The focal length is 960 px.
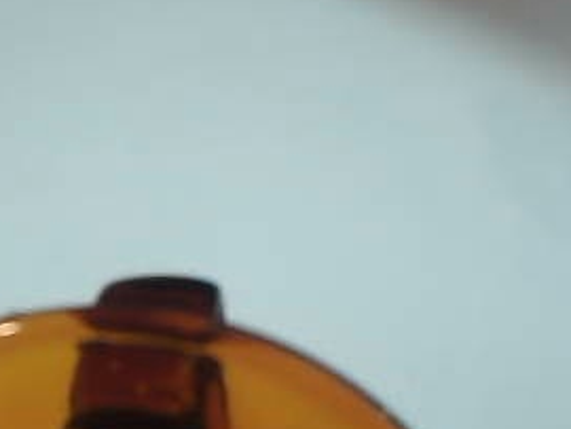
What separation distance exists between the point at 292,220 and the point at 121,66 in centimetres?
8.8

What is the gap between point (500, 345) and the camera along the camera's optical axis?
31.0 centimetres

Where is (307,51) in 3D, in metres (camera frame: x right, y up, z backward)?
(0.008, 0.063, -0.380)

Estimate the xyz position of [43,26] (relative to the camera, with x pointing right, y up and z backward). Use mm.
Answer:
(-89, 69, -354)

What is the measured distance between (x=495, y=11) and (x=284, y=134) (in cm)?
13.2

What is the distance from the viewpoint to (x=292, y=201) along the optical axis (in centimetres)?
32.8

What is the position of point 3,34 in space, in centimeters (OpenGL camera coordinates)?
(-10.1, 6.4, -34.6)

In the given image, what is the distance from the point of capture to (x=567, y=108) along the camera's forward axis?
1.297 ft

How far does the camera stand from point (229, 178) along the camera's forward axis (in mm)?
328

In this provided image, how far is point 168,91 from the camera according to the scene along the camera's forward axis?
348mm

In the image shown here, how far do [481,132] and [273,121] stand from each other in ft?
0.27

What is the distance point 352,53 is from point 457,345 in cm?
13.4

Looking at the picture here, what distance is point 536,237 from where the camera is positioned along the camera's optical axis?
34.5cm

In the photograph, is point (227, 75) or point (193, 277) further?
point (227, 75)

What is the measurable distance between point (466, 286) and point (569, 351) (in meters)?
0.04

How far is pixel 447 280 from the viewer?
1.057ft

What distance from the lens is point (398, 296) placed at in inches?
12.31

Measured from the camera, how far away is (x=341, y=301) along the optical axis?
12.04 inches

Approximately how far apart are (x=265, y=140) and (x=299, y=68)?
4.3 cm
